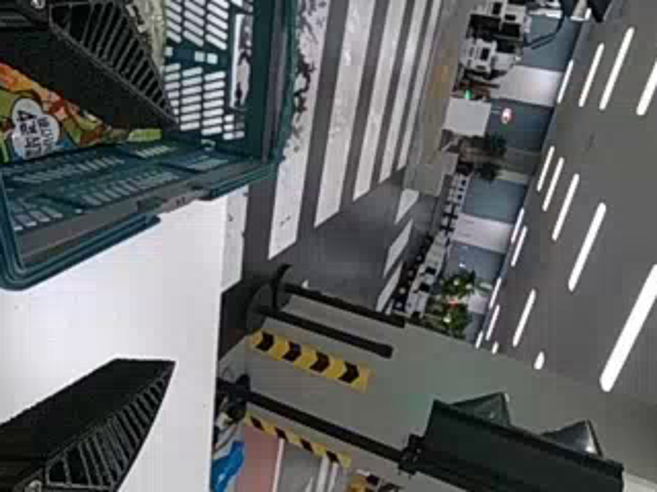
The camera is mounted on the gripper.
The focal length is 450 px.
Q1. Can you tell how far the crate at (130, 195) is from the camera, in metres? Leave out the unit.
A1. 0.32

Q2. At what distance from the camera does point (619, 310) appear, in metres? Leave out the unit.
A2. 4.22

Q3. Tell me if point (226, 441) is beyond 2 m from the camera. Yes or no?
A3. yes

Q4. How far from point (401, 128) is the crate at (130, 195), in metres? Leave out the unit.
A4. 5.36

